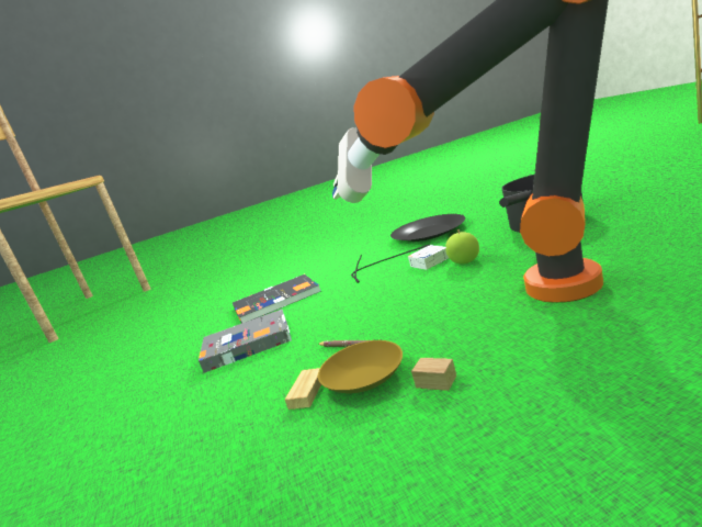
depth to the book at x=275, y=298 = 47.9 inches
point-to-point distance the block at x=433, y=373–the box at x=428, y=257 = 20.7 inches
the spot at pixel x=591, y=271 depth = 31.3 inches
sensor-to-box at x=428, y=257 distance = 45.1 inches
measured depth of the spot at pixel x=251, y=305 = 47.8 inches
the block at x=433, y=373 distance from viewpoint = 25.8 inches
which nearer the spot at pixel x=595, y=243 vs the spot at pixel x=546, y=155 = The spot at pixel x=546, y=155
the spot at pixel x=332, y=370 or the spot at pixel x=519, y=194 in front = The spot at pixel x=332, y=370
